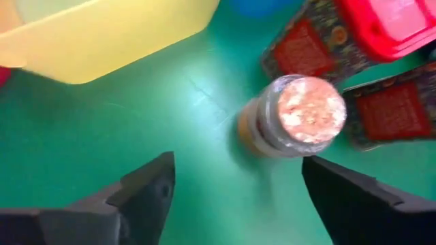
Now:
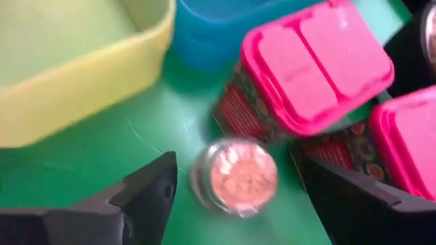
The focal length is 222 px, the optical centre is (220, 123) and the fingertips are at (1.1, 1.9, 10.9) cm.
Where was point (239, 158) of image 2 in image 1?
[309, 91]
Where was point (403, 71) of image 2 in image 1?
out of view
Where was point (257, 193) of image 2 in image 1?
[320, 129]
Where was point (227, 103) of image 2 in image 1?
[287, 43]
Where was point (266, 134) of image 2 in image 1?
[335, 69]
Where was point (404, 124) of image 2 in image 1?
out of view
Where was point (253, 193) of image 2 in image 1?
[317, 128]
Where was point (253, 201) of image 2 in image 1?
[315, 136]
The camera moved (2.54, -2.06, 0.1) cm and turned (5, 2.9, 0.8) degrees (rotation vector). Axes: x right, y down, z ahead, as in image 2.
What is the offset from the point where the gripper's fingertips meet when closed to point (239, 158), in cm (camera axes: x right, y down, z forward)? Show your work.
In image 1: (309, 91)
Lens distortion: small
Corrected for the turn = (309, 91) rotated by (-5, -2.9, -0.8) degrees = (295, 110)
Parallax in x = 295 - 239 = 56 px
Pixels from centre = 295 - 220 = 75 px
Depth = (focal length × move right - pixels from centre × move ahead) / parallax = (222 × 2.54 - 75 × 0.1) / 56 = (563.88 - 7.5) / 56 = 556.38 / 56 = 9.9 cm
Right of the camera = (x - centre x) × depth / focal length = (239 - 220) × 9.9 / 222 = 0.8 cm
Down from the camera = (y - centre y) × depth / focal length = (158 - 123) × 9.9 / 222 = 1.6 cm
From the fingertips = (right, down, depth) - fingertips = (0.8, 1.6, 9.9) - (1.1, 1.9, 10.9) = (-0.3, -0.3, -1.0) cm
If I closed now, would that point be between the fingertips? yes
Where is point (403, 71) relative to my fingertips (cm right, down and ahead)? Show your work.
In image 1: out of view, so can't triangulate
Estimated depth ≈ 15.4 cm
Right of the camera = (x - centre x) × depth / focal length = (403 - 220) × 15.4 / 222 = 12.7 cm
Down from the camera = (y - centre y) × depth / focal length = (71 - 123) × 15.4 / 222 = -3.6 cm
From the fingertips = (right, down, depth) - fingertips = (12.7, -3.6, 15.4) - (1.1, 1.9, 10.9) = (11.6, -5.5, 4.5) cm
If I closed now, would that point be between the fingertips? no
